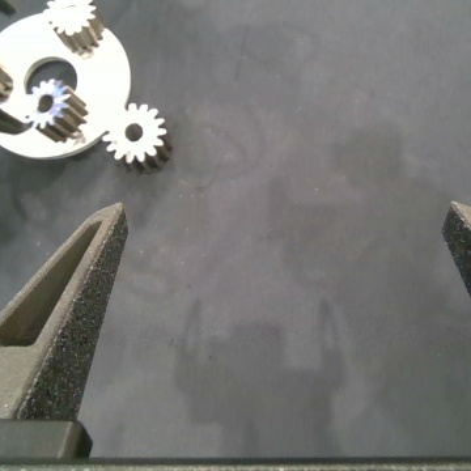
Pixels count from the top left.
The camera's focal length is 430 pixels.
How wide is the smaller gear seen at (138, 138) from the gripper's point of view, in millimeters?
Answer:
~51 mm.
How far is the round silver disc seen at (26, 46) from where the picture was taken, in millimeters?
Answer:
~376 mm.
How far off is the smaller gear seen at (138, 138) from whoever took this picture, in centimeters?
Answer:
~36.1 cm.
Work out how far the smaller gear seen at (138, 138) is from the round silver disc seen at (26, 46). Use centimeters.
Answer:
~13.6 cm.
